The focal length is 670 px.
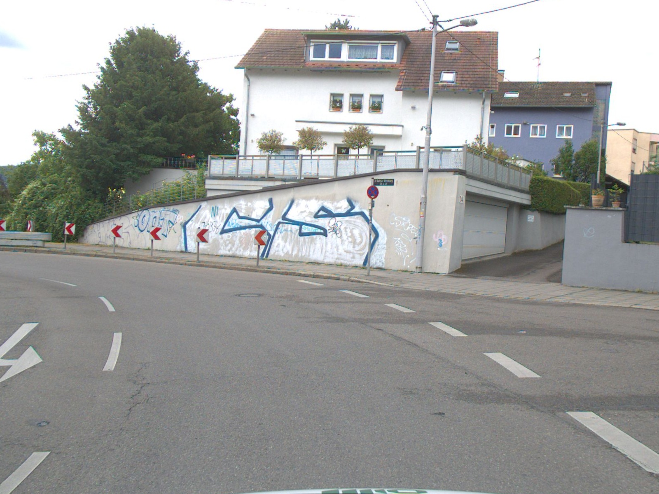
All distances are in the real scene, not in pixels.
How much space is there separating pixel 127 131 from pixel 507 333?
29362 mm

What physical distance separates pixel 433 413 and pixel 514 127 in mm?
50753

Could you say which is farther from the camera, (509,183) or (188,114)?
(188,114)

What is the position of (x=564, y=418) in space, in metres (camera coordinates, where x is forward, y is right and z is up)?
(5.72, 2.03, -1.41)

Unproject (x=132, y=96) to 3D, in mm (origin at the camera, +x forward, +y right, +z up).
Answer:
(37628, -11079, 8072)

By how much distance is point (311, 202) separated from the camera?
26.6m

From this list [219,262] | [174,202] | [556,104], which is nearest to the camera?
[219,262]

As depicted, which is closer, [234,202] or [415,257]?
[415,257]

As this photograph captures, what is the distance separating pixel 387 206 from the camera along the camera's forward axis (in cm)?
2419

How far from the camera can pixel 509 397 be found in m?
6.43

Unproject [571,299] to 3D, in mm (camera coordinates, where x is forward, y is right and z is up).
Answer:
(16099, 5898, -1229)

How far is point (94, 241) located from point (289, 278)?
19193mm

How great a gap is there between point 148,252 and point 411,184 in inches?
558

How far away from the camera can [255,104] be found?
35557mm

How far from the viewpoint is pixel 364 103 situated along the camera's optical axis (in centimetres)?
3436

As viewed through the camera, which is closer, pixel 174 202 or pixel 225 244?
pixel 225 244

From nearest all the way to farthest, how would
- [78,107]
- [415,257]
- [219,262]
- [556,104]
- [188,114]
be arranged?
[415,257], [219,262], [78,107], [188,114], [556,104]

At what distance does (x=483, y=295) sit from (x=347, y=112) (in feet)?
64.0

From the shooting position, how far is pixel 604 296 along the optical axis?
666 inches

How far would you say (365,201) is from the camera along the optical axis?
979 inches

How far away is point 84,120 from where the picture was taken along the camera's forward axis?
120 feet

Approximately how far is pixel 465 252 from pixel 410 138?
1061 cm

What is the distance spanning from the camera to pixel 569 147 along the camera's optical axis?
4860 cm
